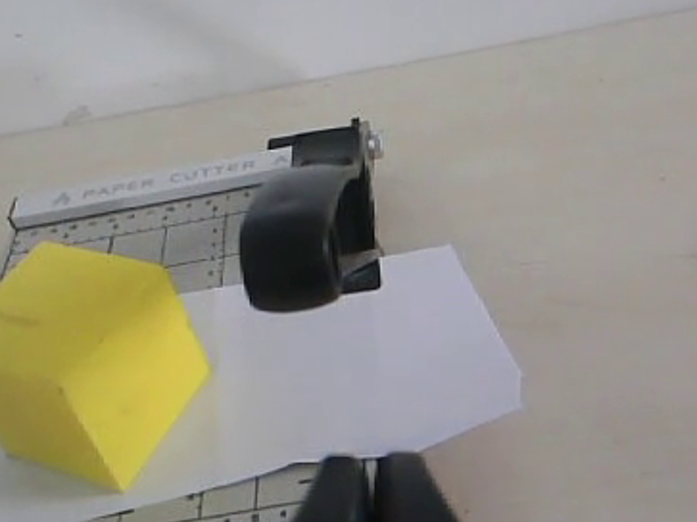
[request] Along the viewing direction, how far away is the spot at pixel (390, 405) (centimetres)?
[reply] 35.7 cm
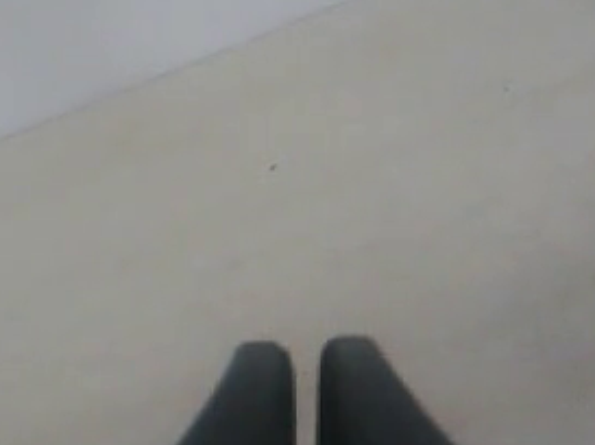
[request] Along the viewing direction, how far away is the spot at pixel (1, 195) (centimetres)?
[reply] 59.3 cm
